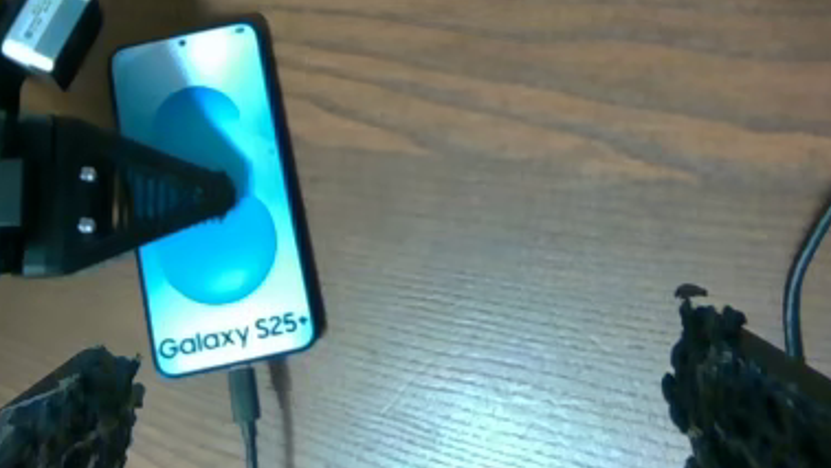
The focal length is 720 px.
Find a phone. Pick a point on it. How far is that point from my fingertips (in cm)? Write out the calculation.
Where the fingertips would meet: pixel (372, 394), depth ~ 9.5 cm
Phone: pixel (231, 291), depth ~ 32.9 cm
Ahead = object depth - fingertip depth = 32.9 - 9.5 = 23.4 cm
Right of the fingertips ~ -6.5 cm
Down from the fingertips ~ 3.8 cm
Distance = sqrt(ahead**2 + right**2 + down**2) = sqrt(23.4**2 + (-6.5)**2 + 3.8**2) = 24.6 cm
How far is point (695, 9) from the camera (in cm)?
26.8
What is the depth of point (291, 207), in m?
0.328
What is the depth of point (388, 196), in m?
0.316
